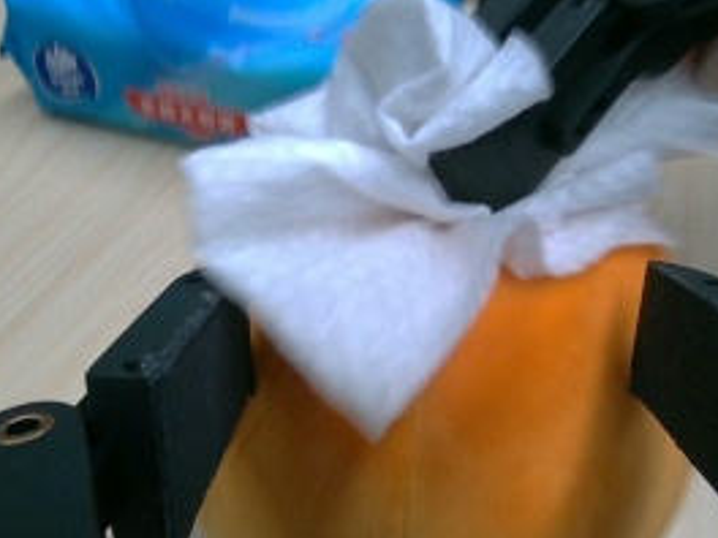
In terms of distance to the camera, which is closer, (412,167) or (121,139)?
(412,167)

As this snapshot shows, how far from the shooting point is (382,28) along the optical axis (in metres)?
0.097

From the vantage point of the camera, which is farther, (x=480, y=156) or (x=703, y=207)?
(x=703, y=207)

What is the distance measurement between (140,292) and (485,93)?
17.4 cm

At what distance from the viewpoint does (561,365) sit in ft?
0.299

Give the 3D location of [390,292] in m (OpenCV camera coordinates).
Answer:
(0.005, 0.004, 0.095)

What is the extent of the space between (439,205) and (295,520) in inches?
2.25

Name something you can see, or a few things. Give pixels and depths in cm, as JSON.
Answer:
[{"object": "crumpled white wipe", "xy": [360, 245], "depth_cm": 9.8}]

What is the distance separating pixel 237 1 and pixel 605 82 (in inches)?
8.19

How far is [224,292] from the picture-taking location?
0.272ft

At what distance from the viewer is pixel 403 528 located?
0.094 metres

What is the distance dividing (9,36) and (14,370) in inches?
6.49

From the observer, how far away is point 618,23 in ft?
0.326

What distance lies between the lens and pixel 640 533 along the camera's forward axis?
8.8 centimetres

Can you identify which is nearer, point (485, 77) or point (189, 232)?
point (485, 77)

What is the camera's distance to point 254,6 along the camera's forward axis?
262 millimetres

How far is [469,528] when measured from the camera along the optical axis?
9.3 centimetres

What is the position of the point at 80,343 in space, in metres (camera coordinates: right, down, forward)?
(-0.097, 0.026, 0.212)
